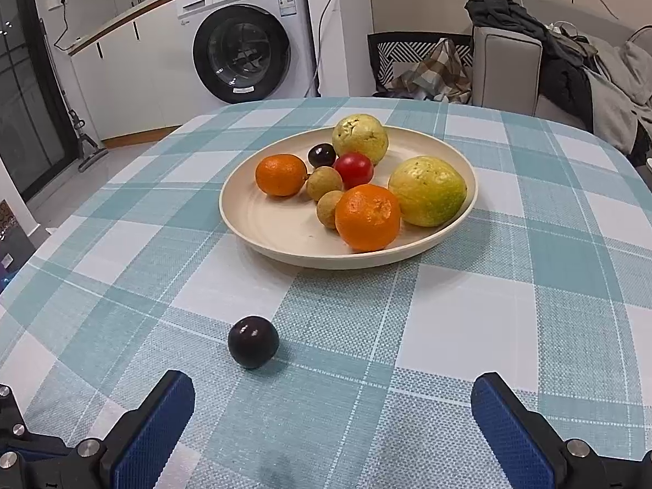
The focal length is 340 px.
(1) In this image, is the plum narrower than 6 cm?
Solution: yes
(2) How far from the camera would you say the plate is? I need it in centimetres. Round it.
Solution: 24 cm
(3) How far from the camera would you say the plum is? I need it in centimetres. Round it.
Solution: 16 cm
